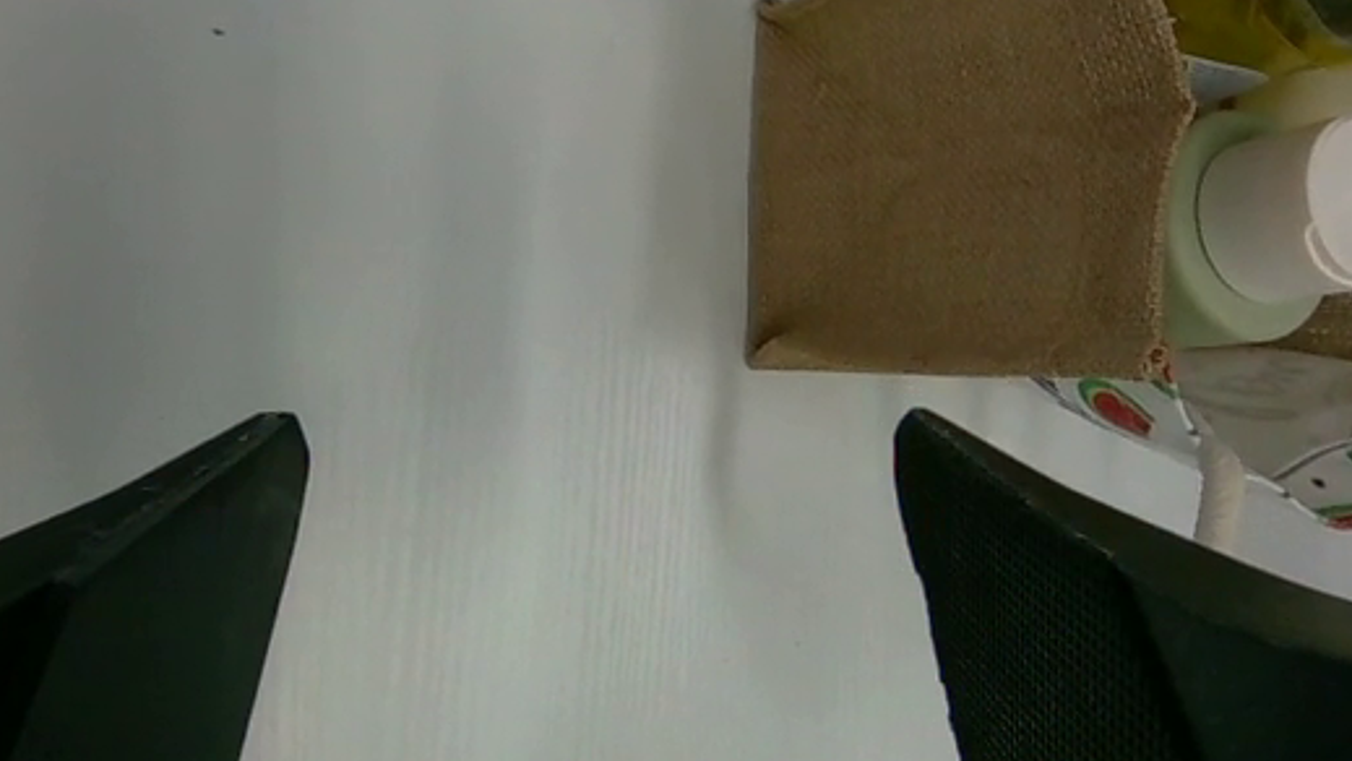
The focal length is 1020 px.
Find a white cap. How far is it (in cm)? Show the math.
Pixel: (1295, 207)
Endpoints: (1294, 131), (1317, 292)
Size in pixels = √((1317 − 1294)² + (292 − 131)²) = 163 px
True size ≈ 4.4 cm
Depth = focal length × true size ÷ size in pixels = 1020 × 4.4 ÷ 163 = 27.5 cm
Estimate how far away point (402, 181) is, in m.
0.337
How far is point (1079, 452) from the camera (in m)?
0.436
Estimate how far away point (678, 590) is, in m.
0.369
